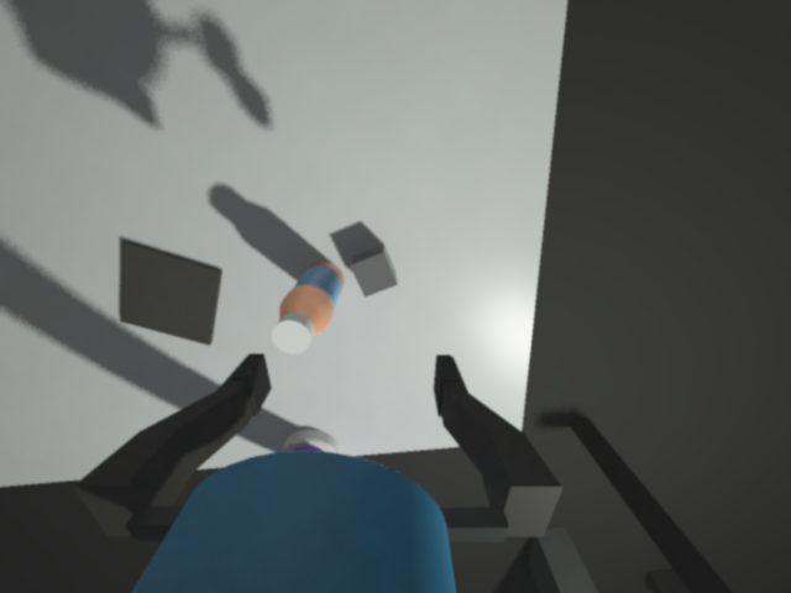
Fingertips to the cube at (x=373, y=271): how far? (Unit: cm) Measured at the fingertips, my distance to the cube at (x=373, y=271) is 16.8 centimeters.
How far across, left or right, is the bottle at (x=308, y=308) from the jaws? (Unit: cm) With respect to the gripper tips, the lateral displacement of the bottle at (x=308, y=308) is 5.0 centimeters left.
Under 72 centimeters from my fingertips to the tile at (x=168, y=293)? Yes.
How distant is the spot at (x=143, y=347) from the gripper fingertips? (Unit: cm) The gap from the gripper tips to the spot at (x=143, y=347) is around 38.1 centimeters.
